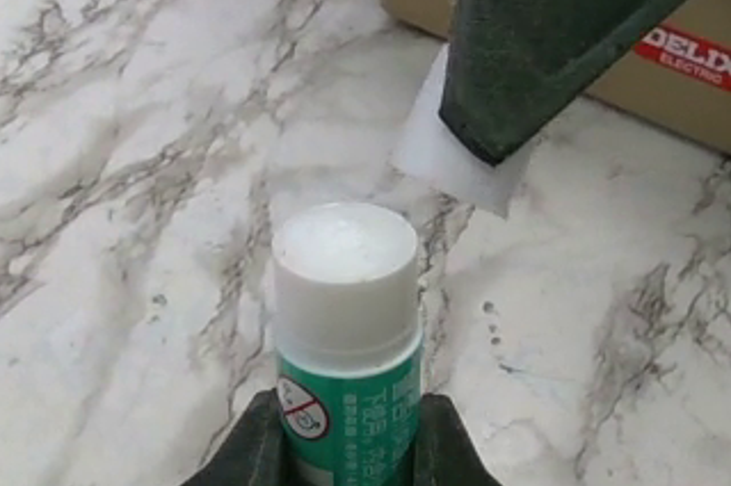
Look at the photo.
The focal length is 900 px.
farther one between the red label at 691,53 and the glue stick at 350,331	The red label
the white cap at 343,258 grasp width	17 mm
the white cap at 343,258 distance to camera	104 mm
